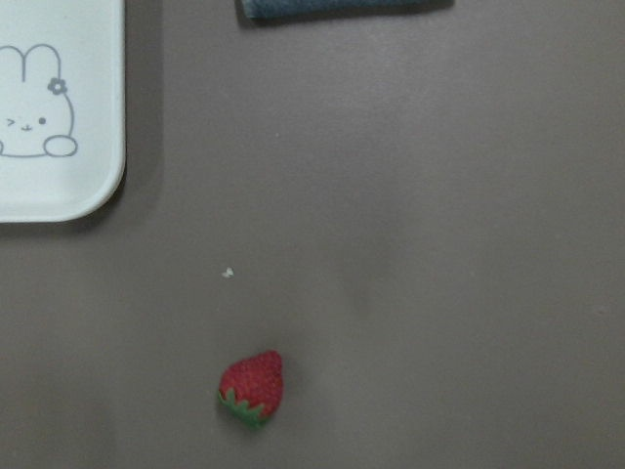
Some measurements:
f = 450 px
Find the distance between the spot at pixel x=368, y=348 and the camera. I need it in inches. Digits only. 9.6
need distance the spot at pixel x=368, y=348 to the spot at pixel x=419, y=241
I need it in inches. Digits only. 2.5
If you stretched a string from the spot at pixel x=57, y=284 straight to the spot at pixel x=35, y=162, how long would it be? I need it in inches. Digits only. 2.7
